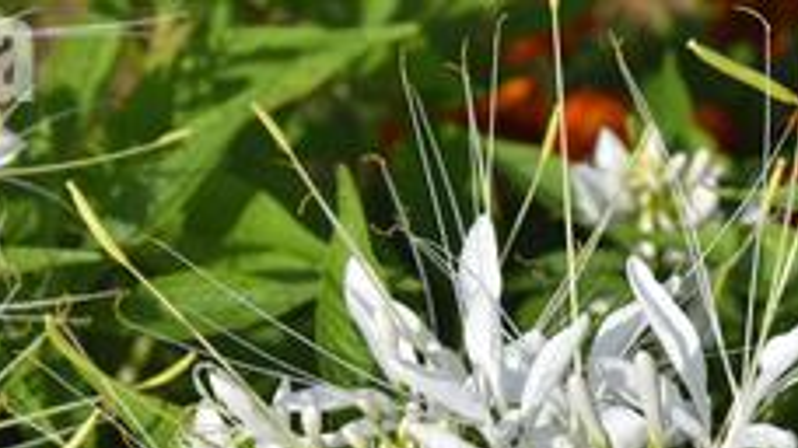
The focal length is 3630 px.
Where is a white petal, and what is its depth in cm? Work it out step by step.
Location: (481, 302)
Edges: (481, 215), (491, 393)
Apparent size = √((491 - 481)² + (393 - 215)²) = 178 px
Actual size ≈ 2.8 cm
Depth = focal length × actual size / apparent size = 3630 × 2.8 / 178 = 57.1 cm
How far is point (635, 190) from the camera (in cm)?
73.6
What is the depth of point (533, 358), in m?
0.573
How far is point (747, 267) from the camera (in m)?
0.697
